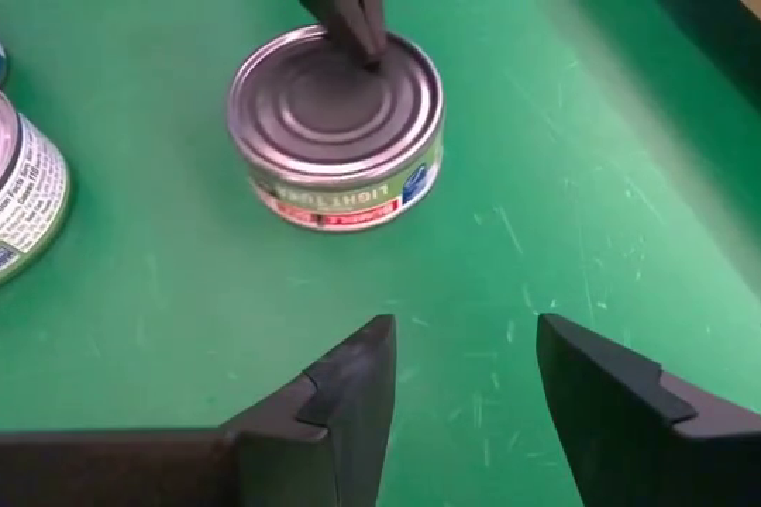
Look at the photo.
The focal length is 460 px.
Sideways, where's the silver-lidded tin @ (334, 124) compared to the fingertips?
Left 4.5 centimetres
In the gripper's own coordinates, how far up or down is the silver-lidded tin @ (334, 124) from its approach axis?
Up 4.1 centimetres
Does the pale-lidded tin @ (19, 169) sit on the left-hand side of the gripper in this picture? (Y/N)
Y
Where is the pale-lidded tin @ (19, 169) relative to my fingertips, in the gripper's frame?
Left 15.4 centimetres, up 2.8 centimetres, forward 6.3 centimetres
